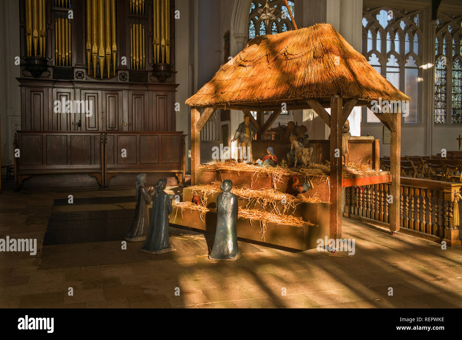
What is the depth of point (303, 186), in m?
6.04
